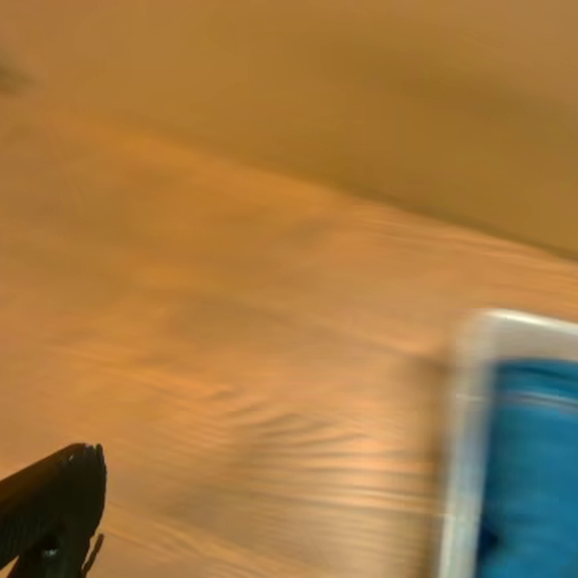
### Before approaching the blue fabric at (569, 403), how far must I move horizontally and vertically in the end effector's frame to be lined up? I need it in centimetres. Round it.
Shift 17 cm to the right and 19 cm down.

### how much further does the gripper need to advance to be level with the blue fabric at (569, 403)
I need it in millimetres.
I'd say 267 mm.

